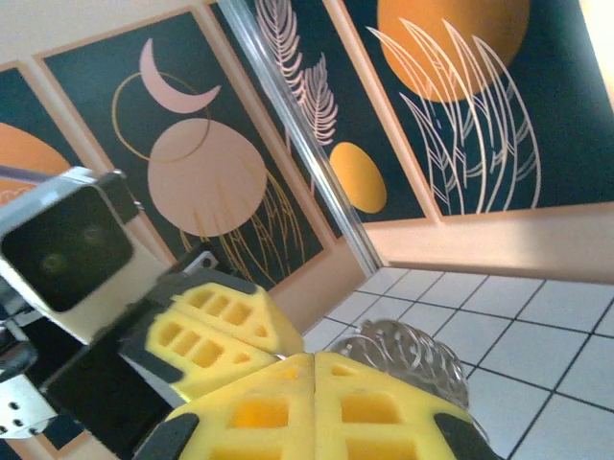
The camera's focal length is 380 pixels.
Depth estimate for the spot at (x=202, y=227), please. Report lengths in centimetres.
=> 80.5
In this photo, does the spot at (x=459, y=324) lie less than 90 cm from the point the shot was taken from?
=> Yes
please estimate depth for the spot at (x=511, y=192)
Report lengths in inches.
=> 23.0
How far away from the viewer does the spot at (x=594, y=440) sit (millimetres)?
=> 357
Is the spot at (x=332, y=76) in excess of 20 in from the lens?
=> Yes
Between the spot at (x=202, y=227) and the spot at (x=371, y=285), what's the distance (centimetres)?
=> 40.1
